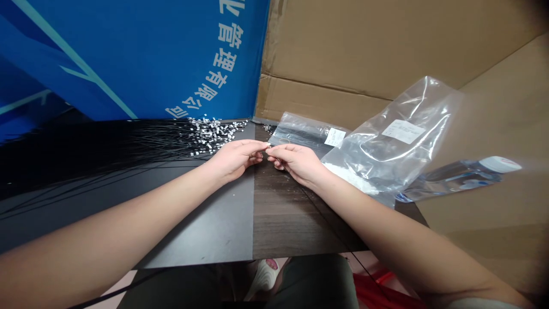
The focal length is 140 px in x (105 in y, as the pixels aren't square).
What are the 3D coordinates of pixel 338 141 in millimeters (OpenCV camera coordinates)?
(207, -54, 407)

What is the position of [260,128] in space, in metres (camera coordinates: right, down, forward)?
(-0.032, -0.120, 0.462)

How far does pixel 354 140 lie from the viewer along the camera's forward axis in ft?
1.207

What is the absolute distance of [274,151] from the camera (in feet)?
0.875

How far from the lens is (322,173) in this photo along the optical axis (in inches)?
9.32

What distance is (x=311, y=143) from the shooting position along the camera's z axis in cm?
41.4

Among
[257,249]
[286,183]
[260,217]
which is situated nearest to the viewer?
[257,249]

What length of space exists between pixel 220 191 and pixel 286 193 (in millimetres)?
137

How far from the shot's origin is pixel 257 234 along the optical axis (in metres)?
0.224

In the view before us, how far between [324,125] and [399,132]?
0.174 metres

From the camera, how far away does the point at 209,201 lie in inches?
9.90

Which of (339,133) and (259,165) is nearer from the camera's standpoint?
(259,165)

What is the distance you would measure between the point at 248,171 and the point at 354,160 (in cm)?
27.5

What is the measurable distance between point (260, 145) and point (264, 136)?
0.171 metres

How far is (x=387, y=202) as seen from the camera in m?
0.306

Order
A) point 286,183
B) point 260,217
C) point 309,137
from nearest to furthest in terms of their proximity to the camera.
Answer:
point 260,217, point 286,183, point 309,137

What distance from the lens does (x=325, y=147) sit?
0.408 m

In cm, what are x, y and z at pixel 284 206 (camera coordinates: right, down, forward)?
(3.0, 13.2, 26.7)

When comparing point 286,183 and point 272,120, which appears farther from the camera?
point 272,120

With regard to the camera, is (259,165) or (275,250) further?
(259,165)

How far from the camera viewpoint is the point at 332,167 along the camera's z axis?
357mm

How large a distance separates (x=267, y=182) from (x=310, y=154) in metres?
0.124

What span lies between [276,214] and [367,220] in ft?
0.482
